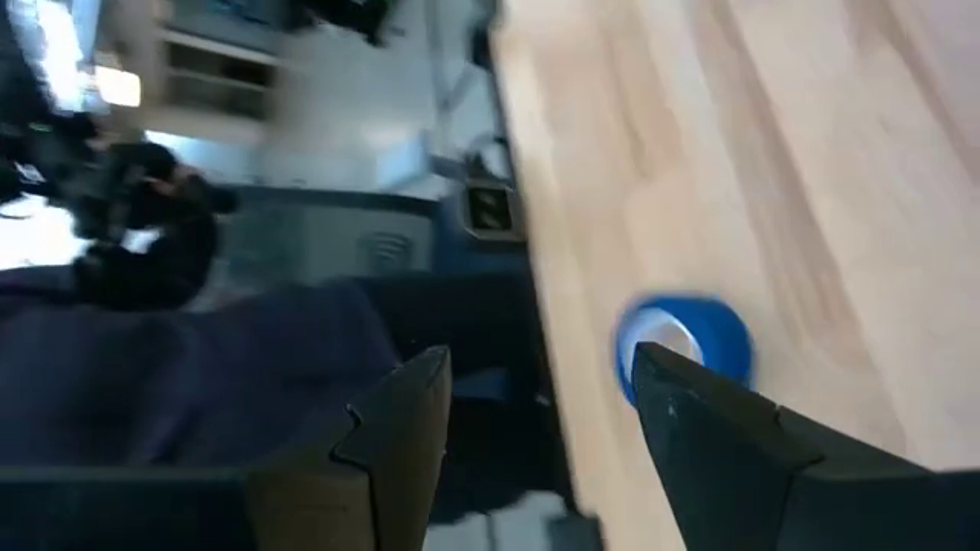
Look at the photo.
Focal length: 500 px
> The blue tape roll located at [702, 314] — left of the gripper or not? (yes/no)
No.
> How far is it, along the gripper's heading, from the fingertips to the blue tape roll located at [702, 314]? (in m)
0.099 metres.
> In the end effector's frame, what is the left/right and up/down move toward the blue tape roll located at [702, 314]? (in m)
0.080 metres to the right, 0.033 metres down.
